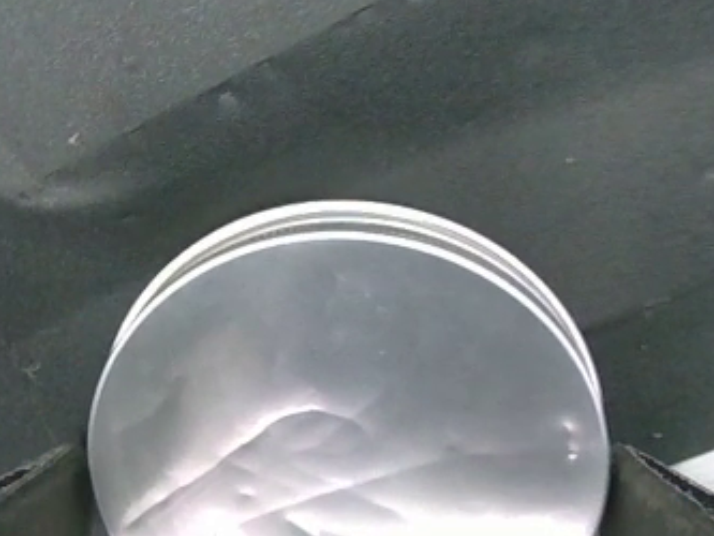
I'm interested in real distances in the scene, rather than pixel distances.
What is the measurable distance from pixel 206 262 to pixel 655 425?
0.08m

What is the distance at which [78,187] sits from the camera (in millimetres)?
132

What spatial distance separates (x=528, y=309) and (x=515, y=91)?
1.27 inches

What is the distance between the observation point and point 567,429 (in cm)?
12.4

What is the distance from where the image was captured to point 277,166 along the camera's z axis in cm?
13.1

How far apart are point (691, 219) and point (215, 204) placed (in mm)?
74

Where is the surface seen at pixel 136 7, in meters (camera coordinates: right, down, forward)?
(-0.032, -0.037, 0.124)

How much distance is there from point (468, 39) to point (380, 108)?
0.02m

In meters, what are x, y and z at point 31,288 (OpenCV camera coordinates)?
(-0.053, 0.003, 0.138)

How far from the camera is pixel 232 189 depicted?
132 millimetres

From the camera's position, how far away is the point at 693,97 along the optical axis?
0.406ft

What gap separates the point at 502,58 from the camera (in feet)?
0.41

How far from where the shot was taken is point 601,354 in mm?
142

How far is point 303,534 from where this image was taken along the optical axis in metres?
0.13

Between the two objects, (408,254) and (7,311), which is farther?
(7,311)

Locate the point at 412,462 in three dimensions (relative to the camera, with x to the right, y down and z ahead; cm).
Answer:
(0.9, 3.0, 12.7)

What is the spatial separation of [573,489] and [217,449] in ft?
0.18

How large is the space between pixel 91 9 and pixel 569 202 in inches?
2.99

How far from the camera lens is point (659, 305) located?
0.14m
